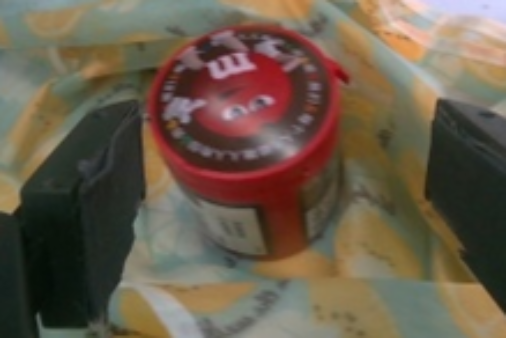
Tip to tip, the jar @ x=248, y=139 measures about 84 mm.
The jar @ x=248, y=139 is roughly 58 mm across.
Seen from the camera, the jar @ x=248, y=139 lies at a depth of 146 mm.
